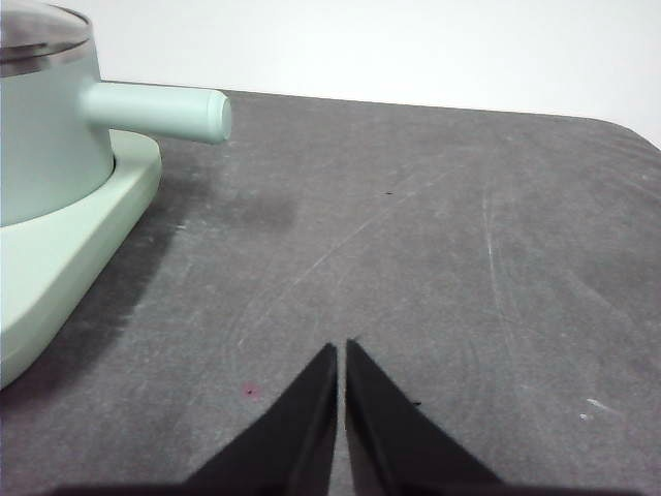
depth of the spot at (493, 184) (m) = 0.489
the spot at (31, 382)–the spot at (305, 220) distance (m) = 0.223
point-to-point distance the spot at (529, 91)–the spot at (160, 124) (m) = 0.579
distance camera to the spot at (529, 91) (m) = 0.681
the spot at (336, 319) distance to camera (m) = 0.300
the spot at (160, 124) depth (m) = 0.274
